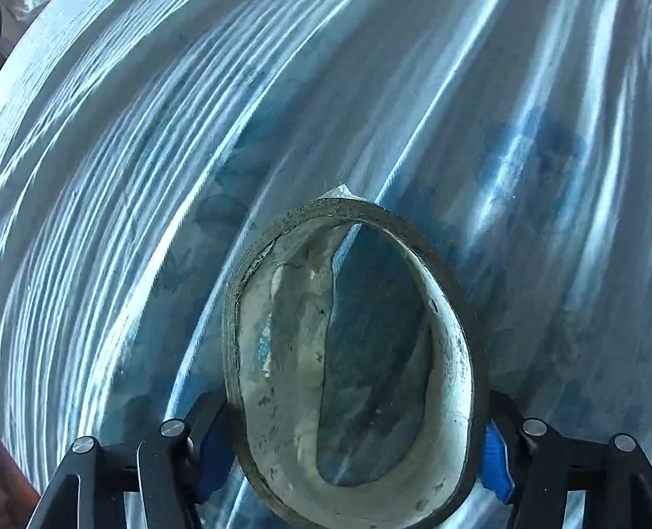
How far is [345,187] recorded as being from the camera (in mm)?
119

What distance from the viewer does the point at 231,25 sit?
154 millimetres

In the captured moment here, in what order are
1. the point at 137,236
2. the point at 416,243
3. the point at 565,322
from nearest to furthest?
the point at 416,243
the point at 565,322
the point at 137,236

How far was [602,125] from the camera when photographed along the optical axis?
11.2cm

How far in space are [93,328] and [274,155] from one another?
0.407 feet

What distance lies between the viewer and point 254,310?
0.100 metres

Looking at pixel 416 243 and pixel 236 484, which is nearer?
pixel 416 243

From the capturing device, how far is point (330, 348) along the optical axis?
0.371 feet

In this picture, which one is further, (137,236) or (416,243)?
(137,236)

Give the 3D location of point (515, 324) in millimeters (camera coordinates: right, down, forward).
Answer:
(70, 22, 109)

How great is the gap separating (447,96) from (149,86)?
0.162 m

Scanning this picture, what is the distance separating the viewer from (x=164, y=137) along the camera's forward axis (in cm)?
14.7

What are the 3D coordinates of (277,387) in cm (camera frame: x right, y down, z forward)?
(-1.6, 3.9, 10.1)

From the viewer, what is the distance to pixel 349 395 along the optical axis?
110 mm

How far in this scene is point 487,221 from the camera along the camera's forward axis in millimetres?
115

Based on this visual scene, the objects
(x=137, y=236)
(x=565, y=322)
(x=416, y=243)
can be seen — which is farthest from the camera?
(x=137, y=236)

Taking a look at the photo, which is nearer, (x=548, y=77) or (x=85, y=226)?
(x=548, y=77)

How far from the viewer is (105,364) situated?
0.438ft

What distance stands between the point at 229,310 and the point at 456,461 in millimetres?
80

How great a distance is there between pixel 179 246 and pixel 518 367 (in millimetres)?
144

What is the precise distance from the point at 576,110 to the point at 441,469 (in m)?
0.166

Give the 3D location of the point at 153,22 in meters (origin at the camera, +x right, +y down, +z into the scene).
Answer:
(-0.127, -0.172, 0.169)

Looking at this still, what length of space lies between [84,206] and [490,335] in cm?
20.9
